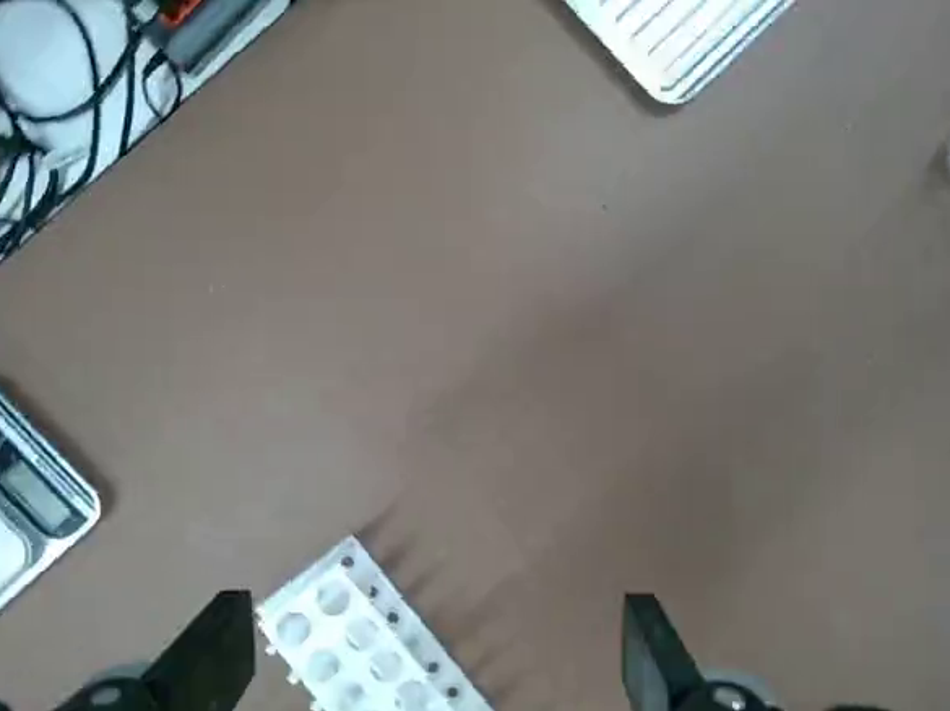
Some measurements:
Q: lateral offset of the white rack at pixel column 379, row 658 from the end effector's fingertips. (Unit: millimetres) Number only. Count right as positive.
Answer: -64
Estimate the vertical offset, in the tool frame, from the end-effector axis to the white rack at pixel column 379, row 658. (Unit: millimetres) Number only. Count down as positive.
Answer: 168
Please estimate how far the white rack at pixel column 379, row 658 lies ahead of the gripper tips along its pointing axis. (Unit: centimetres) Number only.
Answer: 26.7
